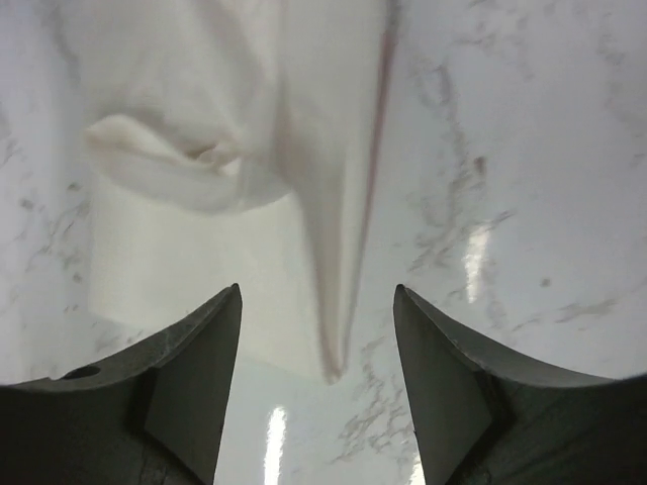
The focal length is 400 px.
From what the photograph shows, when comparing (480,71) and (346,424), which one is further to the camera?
(346,424)

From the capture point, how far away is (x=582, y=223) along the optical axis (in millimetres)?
264

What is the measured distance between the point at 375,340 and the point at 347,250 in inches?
3.08

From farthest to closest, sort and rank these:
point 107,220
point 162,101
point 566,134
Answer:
point 107,220
point 162,101
point 566,134

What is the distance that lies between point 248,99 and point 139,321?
9.36 inches

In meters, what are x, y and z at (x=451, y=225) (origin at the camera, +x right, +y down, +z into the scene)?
(0.095, -0.013, 0.287)

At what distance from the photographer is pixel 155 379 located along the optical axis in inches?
2.87

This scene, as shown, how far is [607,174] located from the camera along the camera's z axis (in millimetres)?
254

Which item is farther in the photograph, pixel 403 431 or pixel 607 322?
pixel 403 431

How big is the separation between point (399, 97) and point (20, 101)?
34.9cm

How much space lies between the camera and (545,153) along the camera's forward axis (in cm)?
26.1

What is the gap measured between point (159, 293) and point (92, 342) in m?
0.109

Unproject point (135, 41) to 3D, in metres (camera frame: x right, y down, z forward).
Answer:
(-0.153, -0.166, 0.321)

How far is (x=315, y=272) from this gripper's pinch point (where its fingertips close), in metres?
0.174

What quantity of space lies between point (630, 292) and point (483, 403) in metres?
0.269

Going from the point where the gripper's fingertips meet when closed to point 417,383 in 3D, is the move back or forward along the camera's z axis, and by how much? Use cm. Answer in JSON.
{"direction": "back", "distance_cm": 3.2}

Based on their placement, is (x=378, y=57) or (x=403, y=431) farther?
(x=403, y=431)

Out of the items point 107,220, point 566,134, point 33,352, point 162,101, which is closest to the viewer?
point 566,134

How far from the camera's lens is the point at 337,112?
0.291 meters

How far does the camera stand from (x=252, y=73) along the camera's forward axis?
301mm

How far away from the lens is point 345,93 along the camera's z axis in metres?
0.287

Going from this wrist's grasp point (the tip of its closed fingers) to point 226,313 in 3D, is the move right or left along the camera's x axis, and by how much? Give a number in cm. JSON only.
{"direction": "left", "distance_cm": 2.9}

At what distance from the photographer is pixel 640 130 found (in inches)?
9.63

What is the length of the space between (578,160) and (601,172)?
0.052ft

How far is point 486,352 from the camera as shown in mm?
86

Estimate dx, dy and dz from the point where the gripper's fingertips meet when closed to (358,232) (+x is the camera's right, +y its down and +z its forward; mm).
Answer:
(30, -29, 158)

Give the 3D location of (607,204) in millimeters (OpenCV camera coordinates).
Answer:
(188, -26, 258)
